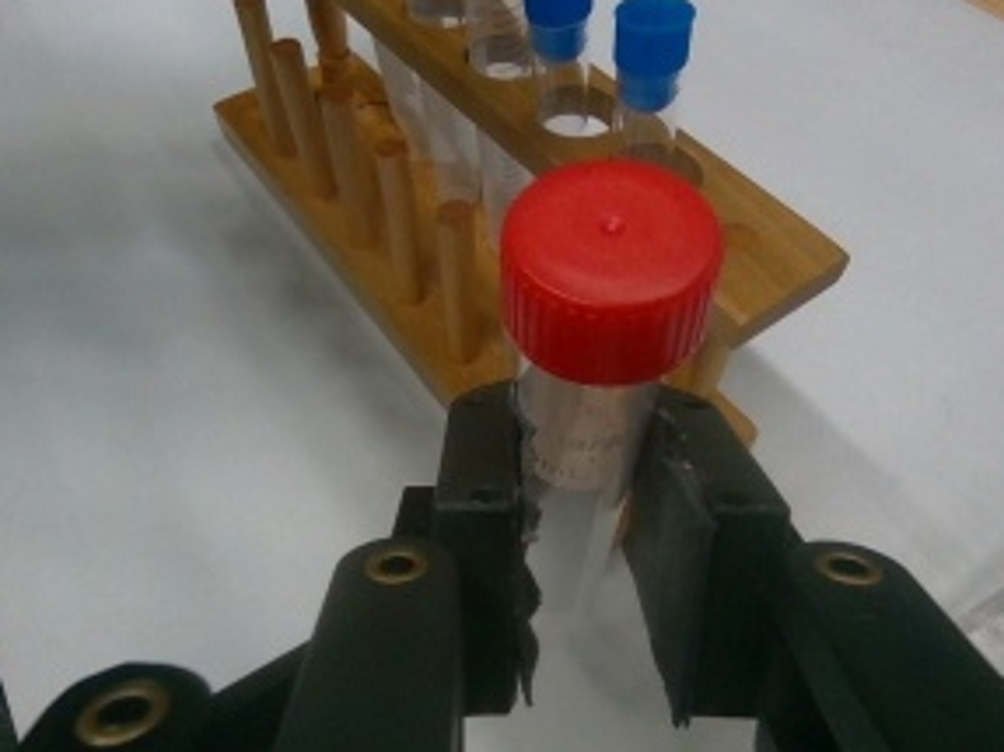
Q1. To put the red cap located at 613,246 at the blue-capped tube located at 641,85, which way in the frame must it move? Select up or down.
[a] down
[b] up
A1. b

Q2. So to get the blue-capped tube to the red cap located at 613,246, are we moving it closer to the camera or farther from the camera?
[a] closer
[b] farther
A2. a

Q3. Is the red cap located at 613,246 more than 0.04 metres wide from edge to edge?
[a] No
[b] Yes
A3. a

